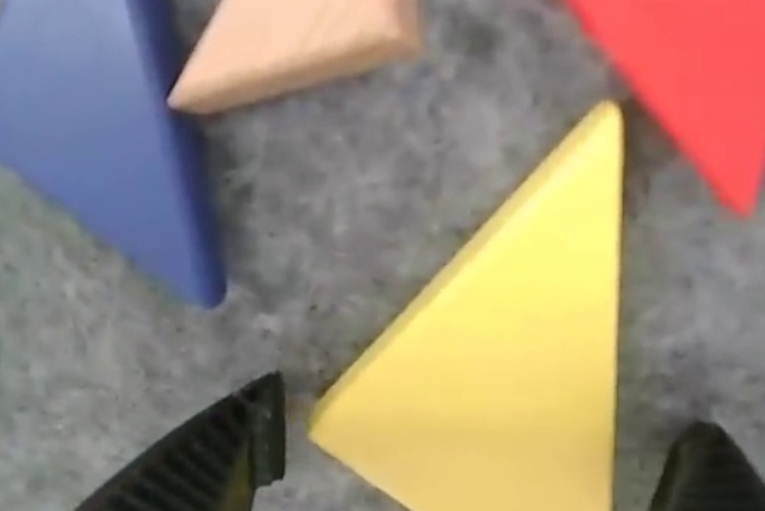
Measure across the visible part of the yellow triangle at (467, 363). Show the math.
True size: about 4.0 cm
Edge pixels: (357, 360), (616, 369)
Apparent size = sqrt((616 - 357)^2 + (369 - 360)^2) = 259 px
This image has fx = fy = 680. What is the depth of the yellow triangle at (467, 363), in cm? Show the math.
Depth = focal length * true size / apparent size = 680 * 4.0 / 259 = 10.5 cm
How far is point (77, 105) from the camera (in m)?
0.097
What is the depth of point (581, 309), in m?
0.102
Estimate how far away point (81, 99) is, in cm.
9.7
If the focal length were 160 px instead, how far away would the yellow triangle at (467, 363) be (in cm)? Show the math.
Depth = focal length * true size / apparent size = 160 * 4.0 / 259 = 2.5 cm
